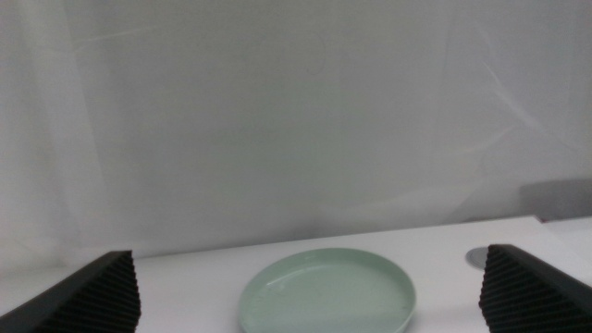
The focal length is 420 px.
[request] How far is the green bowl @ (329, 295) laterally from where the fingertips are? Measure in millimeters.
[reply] Right by 32 mm.
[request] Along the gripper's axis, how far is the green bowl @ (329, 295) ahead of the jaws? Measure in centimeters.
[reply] 28.8 cm.
